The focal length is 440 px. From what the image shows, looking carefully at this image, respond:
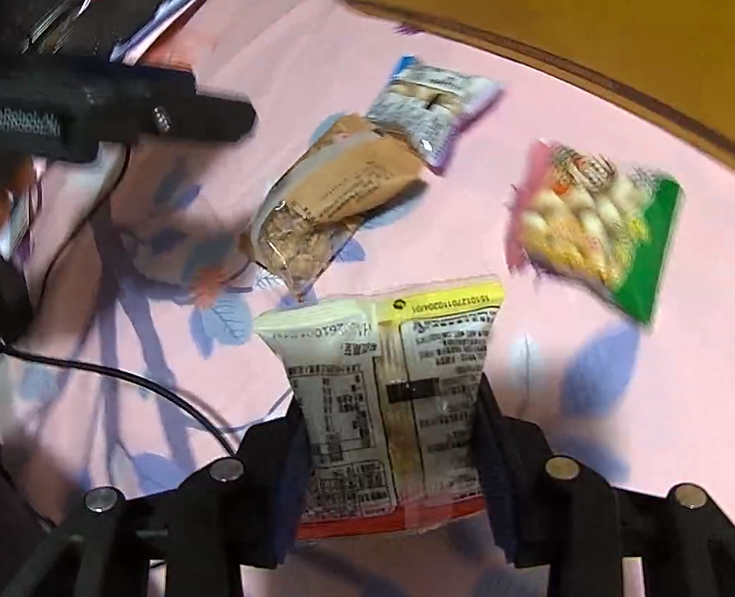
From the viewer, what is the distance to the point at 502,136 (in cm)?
21.7

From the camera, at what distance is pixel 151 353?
0.800 feet

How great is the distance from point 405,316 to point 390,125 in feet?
0.49

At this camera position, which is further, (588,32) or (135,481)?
(135,481)

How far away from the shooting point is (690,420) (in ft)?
0.45

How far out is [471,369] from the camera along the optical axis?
0.361ft

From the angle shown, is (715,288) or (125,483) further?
(125,483)

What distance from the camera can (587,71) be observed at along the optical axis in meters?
0.18

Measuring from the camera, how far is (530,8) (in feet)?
0.56

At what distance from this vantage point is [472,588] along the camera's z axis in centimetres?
14.2

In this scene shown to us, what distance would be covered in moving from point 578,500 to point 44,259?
44.5cm

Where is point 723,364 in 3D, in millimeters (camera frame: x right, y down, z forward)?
(145, 30, 137)

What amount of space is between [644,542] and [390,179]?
0.594 ft

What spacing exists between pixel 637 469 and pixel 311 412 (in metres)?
0.13

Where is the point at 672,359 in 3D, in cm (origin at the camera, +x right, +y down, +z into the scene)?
(12.3, 2.7, 14.7)

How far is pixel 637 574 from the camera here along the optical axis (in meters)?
0.12

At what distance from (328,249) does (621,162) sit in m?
0.16

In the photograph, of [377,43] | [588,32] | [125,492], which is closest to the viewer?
[588,32]

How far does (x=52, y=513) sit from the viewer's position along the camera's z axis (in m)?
0.22

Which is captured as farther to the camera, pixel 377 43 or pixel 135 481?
pixel 377 43

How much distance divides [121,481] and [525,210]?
262mm

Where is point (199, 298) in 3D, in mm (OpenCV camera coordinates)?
(-98, 1, 246)

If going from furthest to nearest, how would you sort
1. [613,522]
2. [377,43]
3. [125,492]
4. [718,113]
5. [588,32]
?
1. [377,43]
2. [125,492]
3. [588,32]
4. [718,113]
5. [613,522]
